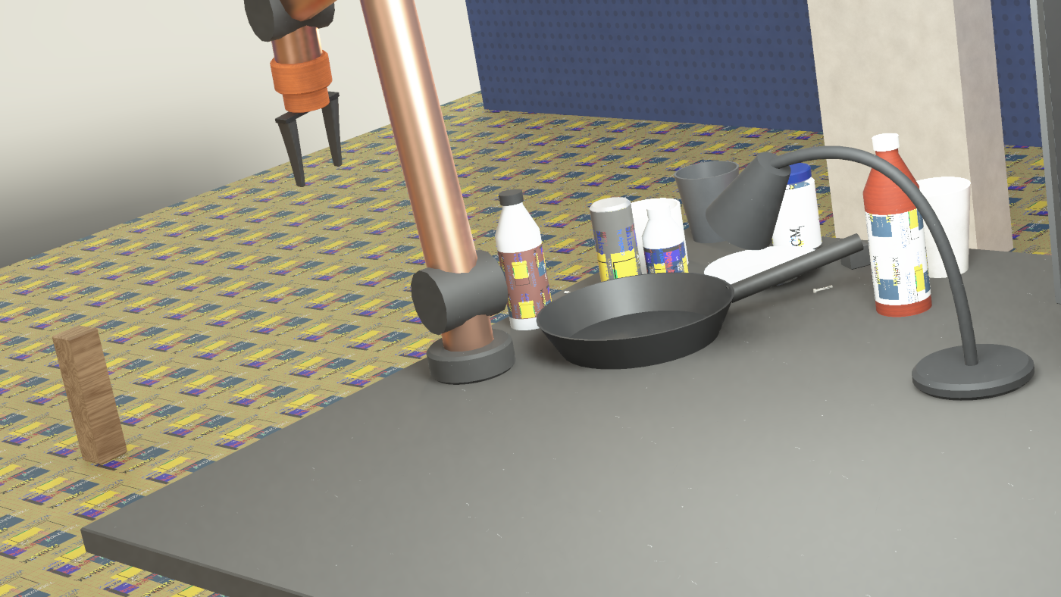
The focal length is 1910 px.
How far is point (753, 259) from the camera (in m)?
2.50
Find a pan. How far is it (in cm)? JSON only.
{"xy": [660, 311], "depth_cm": 237.8}
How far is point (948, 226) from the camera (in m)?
2.31
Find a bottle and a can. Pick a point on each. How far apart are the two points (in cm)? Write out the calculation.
Bottle: at (895, 239), depth ≈ 220.0 cm
Can: at (615, 238), depth ≈ 239.8 cm
Difference across the image ≈ 31.4 cm
Depth difference = 239.8 - 220.0 = 19.8 cm
Distance = sqrt(difference across the image^2 + depth difference^2) = sqrt(31.4^2 + 19.8^2) = 37.1 cm
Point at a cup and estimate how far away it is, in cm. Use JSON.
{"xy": [702, 192], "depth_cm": 260.6}
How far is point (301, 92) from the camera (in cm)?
240.7
